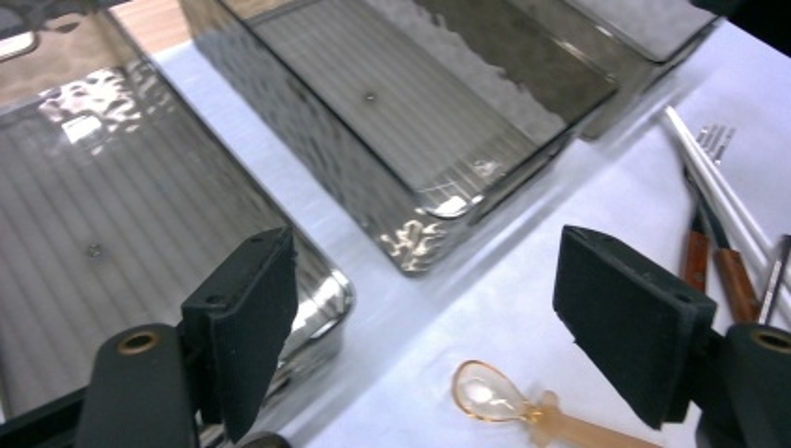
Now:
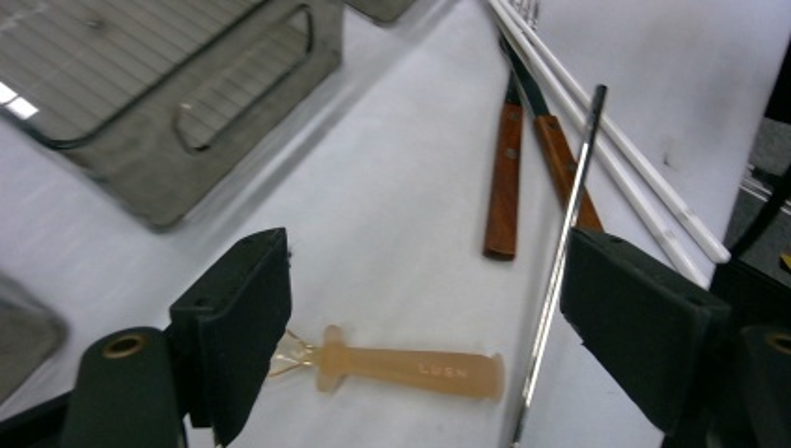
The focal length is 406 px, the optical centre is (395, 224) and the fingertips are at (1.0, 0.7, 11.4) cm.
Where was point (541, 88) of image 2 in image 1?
[722, 222]
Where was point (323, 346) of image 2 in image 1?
[541, 407]
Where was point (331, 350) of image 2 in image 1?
[550, 413]
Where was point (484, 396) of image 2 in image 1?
out of view
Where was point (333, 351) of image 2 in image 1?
[552, 415]
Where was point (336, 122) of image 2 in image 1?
[547, 215]
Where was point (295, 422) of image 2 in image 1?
out of view
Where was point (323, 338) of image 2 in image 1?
[541, 400]
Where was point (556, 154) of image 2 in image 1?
[740, 286]
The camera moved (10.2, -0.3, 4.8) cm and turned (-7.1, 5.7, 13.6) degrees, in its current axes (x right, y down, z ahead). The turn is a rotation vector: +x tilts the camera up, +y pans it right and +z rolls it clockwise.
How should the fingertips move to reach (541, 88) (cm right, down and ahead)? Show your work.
Same point in image 1: (722, 222)
Lens distortion: small
With the camera's turn undone = (722, 222) rotated by (7.1, -5.7, -13.6) degrees = (651, 105)
Parallax in x = 651 - 541 = 110 px
Pixels from centre = 651 - 395 = 256 px
Depth = (focal length * move right - pixels from centre * move ahead) / parallax = (406 * 10.2 - 256 * 4.8) / 110 = (4141.2 - 1228.8) / 110 = 2912.4 / 110 = 26.5 cm
Right of the camera = (x - centre x) * depth / focal length = (541 - 395) * 26.5 / 406 = 9.5 cm
Down from the camera = (y - centre y) * depth / focal length = (88 - 224) * 26.5 / 406 = -8.9 cm
From the fingertips = (right, down, depth) - fingertips = (9.5, -8.9, 26.5) - (1.0, 0.7, 11.4) = (8.5, -9.6, 15.1) cm
Would closing now pinch that exact spot? no
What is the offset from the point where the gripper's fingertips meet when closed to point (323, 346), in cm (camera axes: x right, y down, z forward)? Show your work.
Same point in image 1: (541, 407)
Lens distortion: small
With the camera's turn undone = (541, 407) rotated by (7.1, -5.7, -13.6) degrees = (522, 314)
Parallax in x = 522 - 323 = 199 px
Pixels from centre = 522 - 395 = 127 px
Depth = (focal length * move right - pixels from centre * move ahead) / parallax = (406 * 10.2 - 127 * 4.8) / 199 = (4141.2 - 609.6) / 199 = 3531.6 / 199 = 17.7 cm
Right of the camera = (x - centre x) * depth / focal length = (323 - 395) * 17.7 / 406 = -3.1 cm
Down from the camera = (y - centre y) * depth / focal length = (346 - 224) * 17.7 / 406 = 5.3 cm
From the fingertips = (right, down, depth) - fingertips = (-3.1, 5.3, 17.7) - (1.0, 0.7, 11.4) = (-4.1, 4.6, 6.3) cm
Would closing now pinch that exact spot? no
